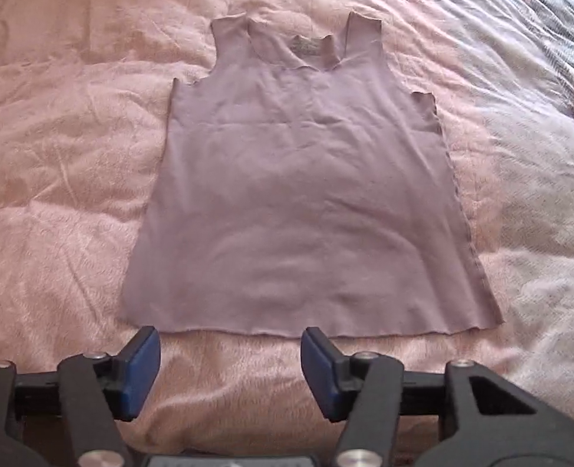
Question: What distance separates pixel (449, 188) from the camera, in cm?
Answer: About 48.7cm from the camera.

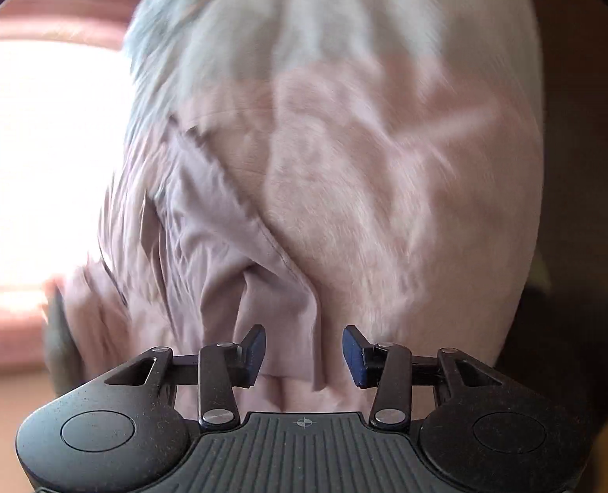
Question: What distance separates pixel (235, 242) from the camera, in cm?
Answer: About 24.4cm from the camera.

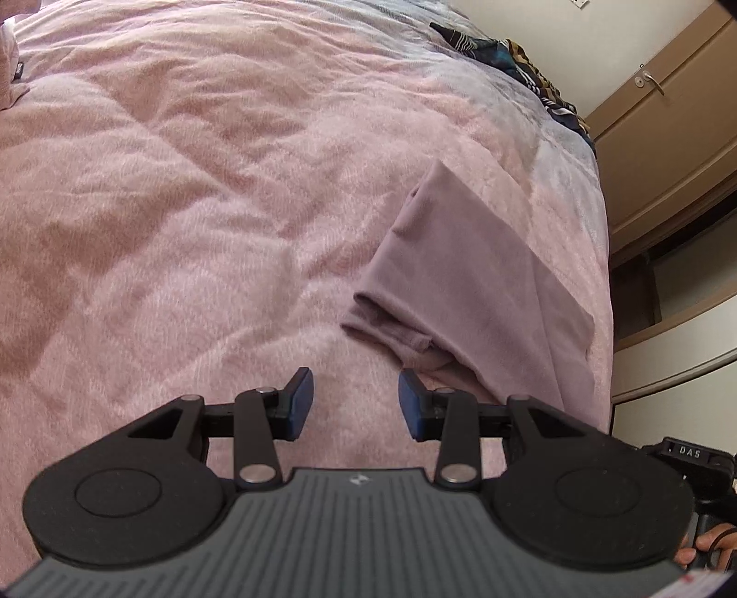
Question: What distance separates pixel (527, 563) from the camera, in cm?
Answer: About 3.6cm from the camera.

